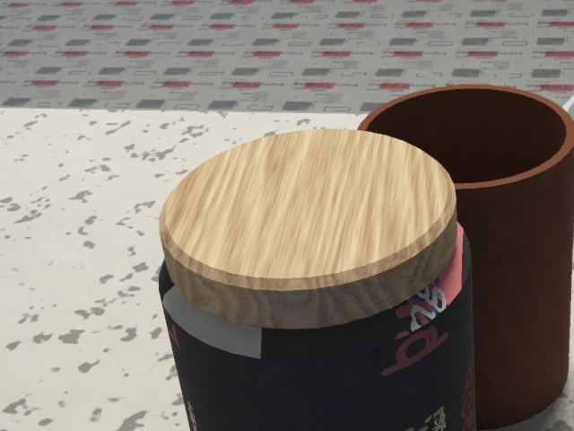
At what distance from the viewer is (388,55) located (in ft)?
8.01

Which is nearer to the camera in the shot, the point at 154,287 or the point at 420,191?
the point at 420,191

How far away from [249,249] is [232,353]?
25 mm

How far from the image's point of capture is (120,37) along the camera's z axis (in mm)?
2738

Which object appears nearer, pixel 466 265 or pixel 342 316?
pixel 342 316

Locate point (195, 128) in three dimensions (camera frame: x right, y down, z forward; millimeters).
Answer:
(-50, -47, 566)

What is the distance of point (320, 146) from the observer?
0.957 feet

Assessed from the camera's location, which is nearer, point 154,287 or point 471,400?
point 471,400

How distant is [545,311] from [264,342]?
4.78 inches

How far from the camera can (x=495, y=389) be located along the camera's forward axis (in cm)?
34.1

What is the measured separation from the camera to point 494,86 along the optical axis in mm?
354

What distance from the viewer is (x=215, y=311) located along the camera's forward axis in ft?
0.83

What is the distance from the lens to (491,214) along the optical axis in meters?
0.30

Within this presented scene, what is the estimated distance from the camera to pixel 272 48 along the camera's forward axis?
2.56 m

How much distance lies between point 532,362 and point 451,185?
98 millimetres

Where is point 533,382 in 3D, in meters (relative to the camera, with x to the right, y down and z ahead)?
(0.081, 0.055, 0.344)
